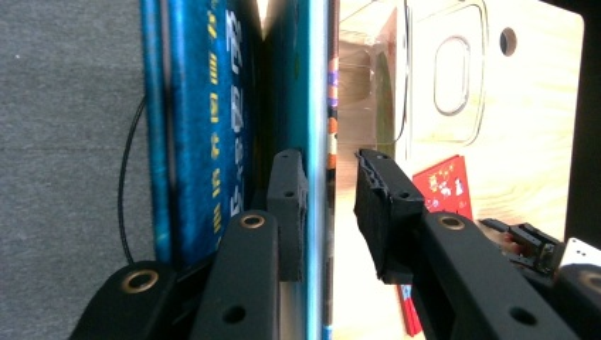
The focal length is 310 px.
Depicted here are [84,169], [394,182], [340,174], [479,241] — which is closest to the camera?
[479,241]

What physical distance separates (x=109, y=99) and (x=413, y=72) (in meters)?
0.828

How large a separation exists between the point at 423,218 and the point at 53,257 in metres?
1.013

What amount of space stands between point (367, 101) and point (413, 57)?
0.133 metres

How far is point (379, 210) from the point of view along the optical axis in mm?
87

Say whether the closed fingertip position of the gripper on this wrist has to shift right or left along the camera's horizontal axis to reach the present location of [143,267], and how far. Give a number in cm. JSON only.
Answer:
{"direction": "left", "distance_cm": 4.1}

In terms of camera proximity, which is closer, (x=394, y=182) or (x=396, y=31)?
(x=394, y=182)

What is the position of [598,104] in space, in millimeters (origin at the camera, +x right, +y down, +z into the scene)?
(1089, -241, 1116)

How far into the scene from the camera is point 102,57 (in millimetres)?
810

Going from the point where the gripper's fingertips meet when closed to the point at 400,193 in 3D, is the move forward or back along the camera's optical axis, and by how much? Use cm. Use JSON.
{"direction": "back", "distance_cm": 3.2}

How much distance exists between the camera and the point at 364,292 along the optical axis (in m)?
0.443

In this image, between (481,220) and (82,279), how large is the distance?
981mm

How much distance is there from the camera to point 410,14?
26.9 centimetres

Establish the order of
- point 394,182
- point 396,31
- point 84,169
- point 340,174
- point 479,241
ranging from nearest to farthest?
point 479,241 < point 394,182 < point 396,31 < point 340,174 < point 84,169

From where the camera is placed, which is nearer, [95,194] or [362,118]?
[362,118]

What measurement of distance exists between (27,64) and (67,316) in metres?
0.659

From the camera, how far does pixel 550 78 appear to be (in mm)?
603

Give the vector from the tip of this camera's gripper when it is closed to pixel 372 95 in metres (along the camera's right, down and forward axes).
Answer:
(0.070, -0.090, 0.226)

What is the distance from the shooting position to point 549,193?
0.638 m

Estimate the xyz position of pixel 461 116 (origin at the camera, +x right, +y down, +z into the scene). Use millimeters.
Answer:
(163, -54, 311)

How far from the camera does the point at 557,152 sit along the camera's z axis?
0.638m

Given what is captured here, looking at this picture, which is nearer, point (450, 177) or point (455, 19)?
point (455, 19)

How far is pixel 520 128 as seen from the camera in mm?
574

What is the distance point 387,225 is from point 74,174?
951 mm

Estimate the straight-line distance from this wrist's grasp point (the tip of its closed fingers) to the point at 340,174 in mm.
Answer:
295

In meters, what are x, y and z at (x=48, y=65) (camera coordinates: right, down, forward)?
(-0.628, -0.261, 0.762)

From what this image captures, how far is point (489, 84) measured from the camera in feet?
1.715
